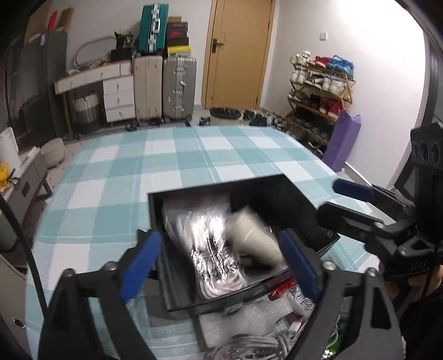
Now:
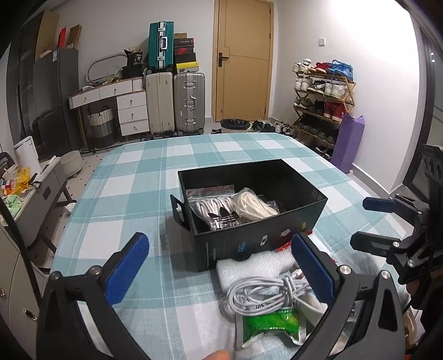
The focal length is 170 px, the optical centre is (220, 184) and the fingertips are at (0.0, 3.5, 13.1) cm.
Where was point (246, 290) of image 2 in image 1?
[234, 351]
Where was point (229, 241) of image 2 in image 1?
[216, 300]
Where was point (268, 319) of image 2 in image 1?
out of view
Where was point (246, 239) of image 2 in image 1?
[237, 296]
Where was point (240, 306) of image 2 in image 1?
out of view
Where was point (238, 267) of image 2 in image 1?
[225, 323]
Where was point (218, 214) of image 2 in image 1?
[205, 247]
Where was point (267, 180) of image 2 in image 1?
[266, 198]
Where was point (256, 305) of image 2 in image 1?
out of view
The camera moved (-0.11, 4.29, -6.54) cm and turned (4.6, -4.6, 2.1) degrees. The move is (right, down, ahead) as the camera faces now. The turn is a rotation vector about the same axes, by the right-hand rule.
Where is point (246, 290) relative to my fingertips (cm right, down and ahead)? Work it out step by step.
Same point in image 1: (234, 351)
Lens distortion: too large to triangulate
Depth by eye ≈ 14.3 cm
Right of the camera ≈ 2.5 cm
Down from the camera ≈ 10.5 cm
Offset = (right, down, depth) − fingertips = (2.5, 10.5, 14.3) − (0.0, 3.5, 13.1) = (2.5, 7.0, 1.2) cm
Between the fingers? no
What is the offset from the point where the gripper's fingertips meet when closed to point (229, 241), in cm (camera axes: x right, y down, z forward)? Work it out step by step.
Same point in image 1: (216, 300)
Lens distortion: too large to triangulate
Depth by eye ≈ 16.3 cm
Right of the camera ≈ 0.9 cm
Down from the camera ≈ 5.7 cm
Offset = (right, down, depth) − fingertips = (0.9, 5.7, 16.3) − (0.0, 3.5, 13.1) = (0.9, 2.2, 3.2) cm
Between the fingers? no
